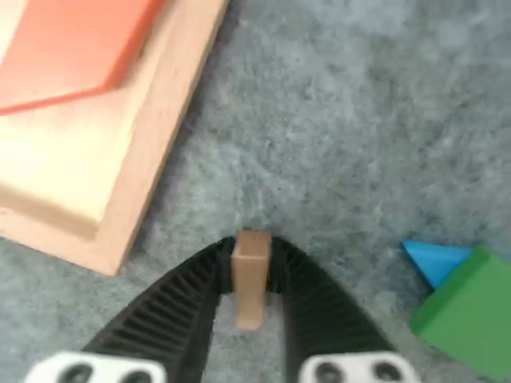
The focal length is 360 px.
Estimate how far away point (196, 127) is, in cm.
10.7
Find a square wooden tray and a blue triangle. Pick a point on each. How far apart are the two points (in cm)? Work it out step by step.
Square wooden tray: at (82, 159), depth ~ 10.7 cm
Blue triangle: at (435, 261), depth ~ 11.6 cm
Gap in the image plane ~ 11.3 cm
Depth gap = 11.6 - 10.7 = 0.9 cm
Total distance = sqrt(gap in the image plane**2 + depth gap**2) = sqrt(11.3**2 + 0.9**2) = 11.3 cm
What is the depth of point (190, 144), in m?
0.109
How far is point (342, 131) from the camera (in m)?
0.109
